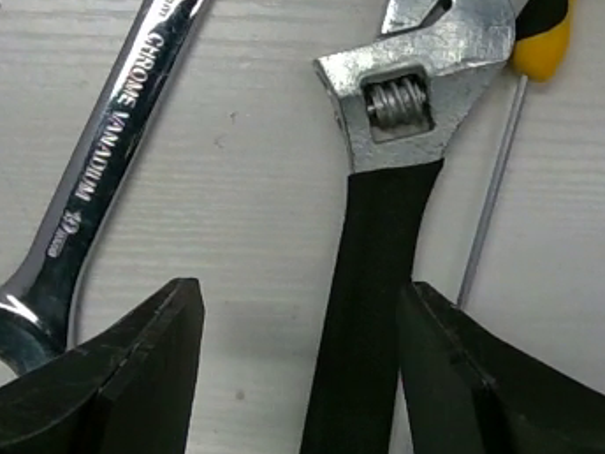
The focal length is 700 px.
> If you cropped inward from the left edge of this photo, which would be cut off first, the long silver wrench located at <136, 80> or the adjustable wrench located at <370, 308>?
the long silver wrench
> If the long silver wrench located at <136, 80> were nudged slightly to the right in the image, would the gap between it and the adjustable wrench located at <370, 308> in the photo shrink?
yes
